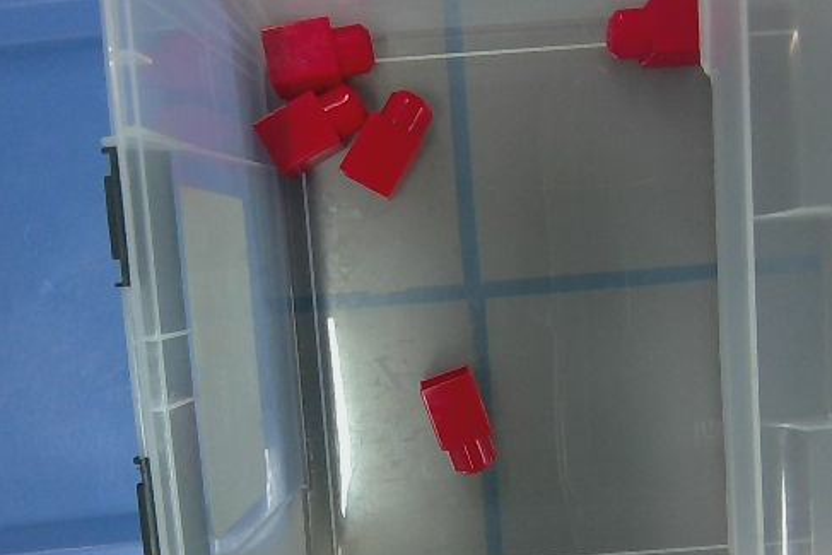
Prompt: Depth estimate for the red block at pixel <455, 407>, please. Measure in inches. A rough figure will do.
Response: 17

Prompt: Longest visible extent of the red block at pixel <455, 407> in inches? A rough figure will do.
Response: 2

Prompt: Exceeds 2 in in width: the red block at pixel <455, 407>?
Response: No

